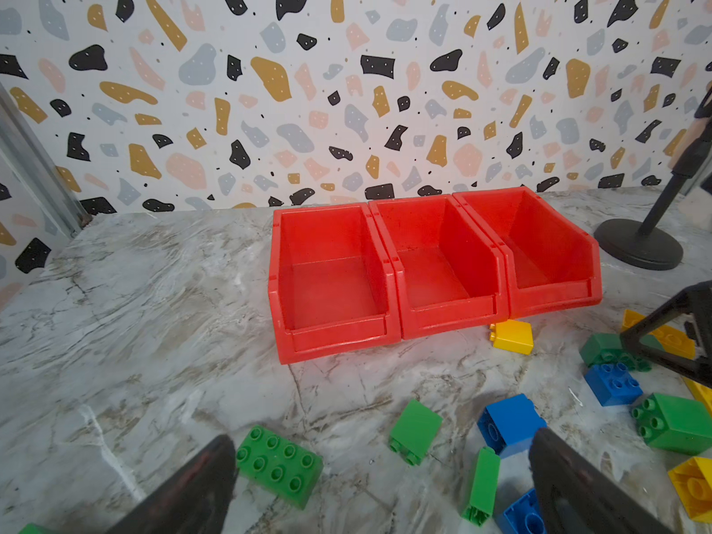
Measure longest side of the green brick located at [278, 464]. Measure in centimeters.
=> It comes to about 6.6 cm.
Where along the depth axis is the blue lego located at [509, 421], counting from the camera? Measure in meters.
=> About 0.243 m from the camera.
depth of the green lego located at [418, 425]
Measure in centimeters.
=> The depth is 25.5 cm.
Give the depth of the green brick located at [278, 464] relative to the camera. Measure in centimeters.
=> It's 22.9 cm away.
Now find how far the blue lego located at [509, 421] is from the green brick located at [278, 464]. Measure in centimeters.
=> I'd say 18.5 cm.
